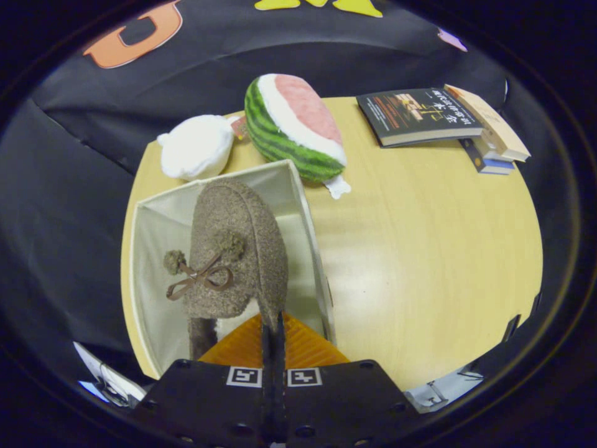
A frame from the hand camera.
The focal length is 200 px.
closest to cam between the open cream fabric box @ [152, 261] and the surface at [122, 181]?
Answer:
the open cream fabric box @ [152, 261]
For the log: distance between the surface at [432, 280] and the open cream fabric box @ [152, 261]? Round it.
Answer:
40 cm
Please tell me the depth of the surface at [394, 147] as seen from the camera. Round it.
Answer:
36 cm
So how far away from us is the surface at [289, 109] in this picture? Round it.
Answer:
25 cm
